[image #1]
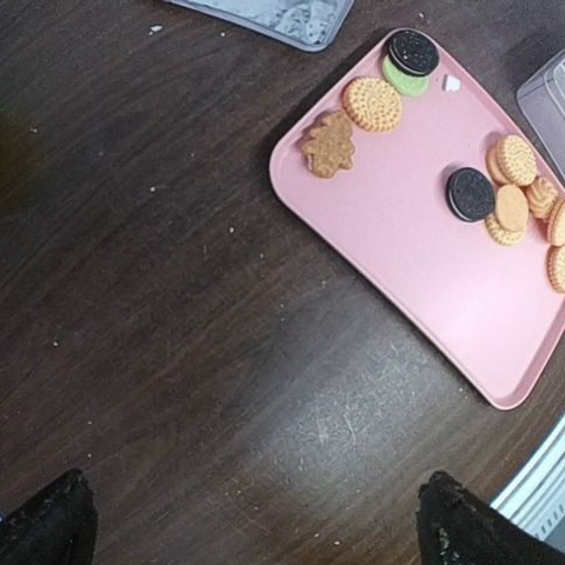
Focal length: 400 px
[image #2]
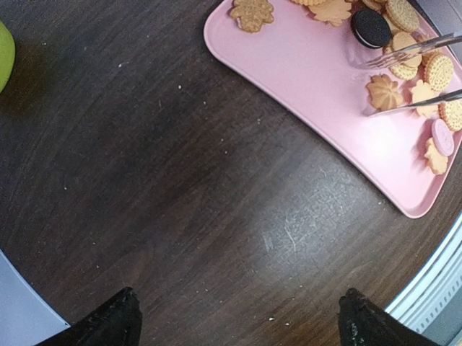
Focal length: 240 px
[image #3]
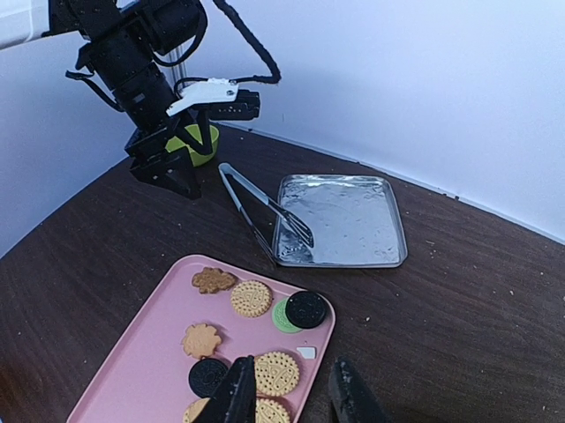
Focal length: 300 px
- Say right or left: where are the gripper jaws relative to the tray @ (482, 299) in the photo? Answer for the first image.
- Left
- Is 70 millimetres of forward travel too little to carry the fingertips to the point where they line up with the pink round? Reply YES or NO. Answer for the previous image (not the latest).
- YES
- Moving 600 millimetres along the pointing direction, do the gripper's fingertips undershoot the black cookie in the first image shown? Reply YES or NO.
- NO
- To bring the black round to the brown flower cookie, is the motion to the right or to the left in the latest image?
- Left
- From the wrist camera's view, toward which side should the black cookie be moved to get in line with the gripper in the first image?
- Left
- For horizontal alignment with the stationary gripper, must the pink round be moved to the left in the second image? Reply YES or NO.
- YES
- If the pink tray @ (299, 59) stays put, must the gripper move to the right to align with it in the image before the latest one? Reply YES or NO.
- YES
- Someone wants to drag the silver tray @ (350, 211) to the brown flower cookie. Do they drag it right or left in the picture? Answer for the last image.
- Left
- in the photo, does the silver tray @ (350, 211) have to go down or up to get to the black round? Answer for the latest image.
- Down
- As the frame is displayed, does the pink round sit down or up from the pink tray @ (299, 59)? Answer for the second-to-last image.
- Down
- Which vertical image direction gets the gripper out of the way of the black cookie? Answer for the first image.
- Down
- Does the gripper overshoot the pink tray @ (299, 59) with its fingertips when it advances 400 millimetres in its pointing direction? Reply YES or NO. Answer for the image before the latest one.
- YES
